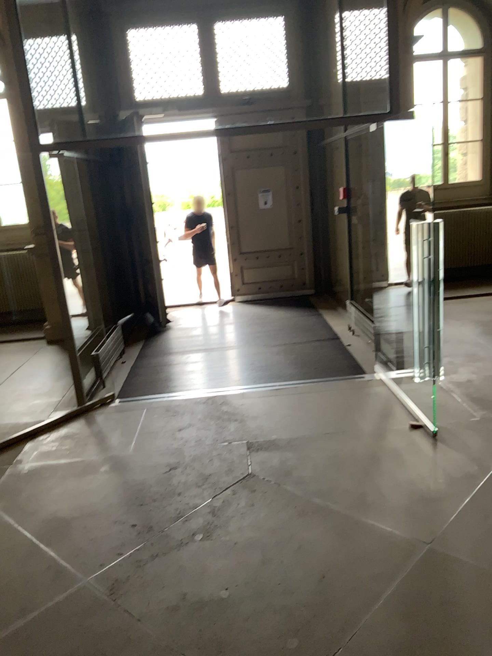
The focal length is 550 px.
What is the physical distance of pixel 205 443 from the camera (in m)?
4.16

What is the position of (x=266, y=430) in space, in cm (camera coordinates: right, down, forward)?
(15, 82, 429)

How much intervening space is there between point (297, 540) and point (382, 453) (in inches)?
43.6

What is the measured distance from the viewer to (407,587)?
2.55 metres

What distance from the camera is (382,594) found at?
2.52 m

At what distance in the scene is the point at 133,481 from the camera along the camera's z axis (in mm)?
3703

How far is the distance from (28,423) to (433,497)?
10.9ft

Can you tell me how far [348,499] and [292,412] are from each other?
4.46 feet

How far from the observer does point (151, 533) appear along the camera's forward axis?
10.3 feet

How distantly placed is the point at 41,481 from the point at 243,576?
180 cm

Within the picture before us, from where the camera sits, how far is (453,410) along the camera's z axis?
4.38 metres

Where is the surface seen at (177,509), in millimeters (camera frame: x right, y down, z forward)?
(-428, 1121, 3332)

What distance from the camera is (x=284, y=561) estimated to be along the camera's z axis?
2.80 m

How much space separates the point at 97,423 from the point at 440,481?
2824 mm

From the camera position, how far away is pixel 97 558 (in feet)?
9.69

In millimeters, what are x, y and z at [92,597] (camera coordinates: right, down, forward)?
(-758, 1327, 2676)

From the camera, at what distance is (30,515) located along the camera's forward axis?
3.43 meters
